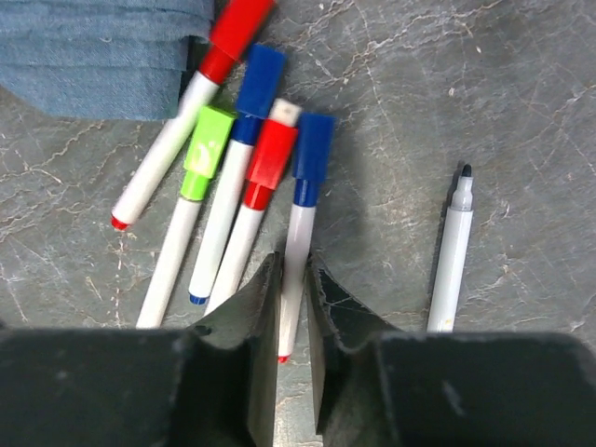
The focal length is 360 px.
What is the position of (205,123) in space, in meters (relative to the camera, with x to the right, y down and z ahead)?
(-0.033, -0.036, 0.129)

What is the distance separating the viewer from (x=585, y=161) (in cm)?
13.2

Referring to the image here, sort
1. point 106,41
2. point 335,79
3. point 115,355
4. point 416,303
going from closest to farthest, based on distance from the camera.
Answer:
point 115,355 → point 106,41 → point 335,79 → point 416,303

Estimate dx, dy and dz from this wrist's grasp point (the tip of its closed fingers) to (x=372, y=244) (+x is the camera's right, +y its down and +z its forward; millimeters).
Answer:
(32, -9, -2)

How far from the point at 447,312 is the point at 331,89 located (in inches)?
3.82

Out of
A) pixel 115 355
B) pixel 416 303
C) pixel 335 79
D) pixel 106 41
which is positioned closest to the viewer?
pixel 115 355

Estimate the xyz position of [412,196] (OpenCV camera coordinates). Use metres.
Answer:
(0.044, -0.011, 0.141)

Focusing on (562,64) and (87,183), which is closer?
(562,64)

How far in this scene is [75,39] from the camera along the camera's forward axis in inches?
4.26

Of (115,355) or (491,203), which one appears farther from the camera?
(491,203)

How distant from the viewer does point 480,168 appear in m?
0.136

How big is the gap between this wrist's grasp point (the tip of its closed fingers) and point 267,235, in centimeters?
1.6

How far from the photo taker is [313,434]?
0.176 metres

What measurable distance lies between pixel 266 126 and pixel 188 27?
0.039 meters

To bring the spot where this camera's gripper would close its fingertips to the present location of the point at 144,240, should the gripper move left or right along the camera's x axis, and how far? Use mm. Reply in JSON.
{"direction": "left", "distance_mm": 64}

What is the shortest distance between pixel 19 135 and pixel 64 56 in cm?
5.9

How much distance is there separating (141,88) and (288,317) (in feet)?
0.329

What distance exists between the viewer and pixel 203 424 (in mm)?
39

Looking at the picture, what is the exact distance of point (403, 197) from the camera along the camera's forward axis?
141mm

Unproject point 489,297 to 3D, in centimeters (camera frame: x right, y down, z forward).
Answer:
(7.9, 3.0, 14.9)

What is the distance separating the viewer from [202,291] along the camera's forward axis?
15.2 cm

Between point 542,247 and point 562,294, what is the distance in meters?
0.023

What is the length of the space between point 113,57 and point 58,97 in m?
0.025

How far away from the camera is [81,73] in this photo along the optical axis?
115 millimetres

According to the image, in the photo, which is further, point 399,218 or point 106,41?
point 399,218

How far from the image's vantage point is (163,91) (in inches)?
4.69

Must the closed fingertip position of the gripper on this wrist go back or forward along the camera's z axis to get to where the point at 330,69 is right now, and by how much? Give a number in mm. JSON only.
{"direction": "back", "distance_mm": 18}
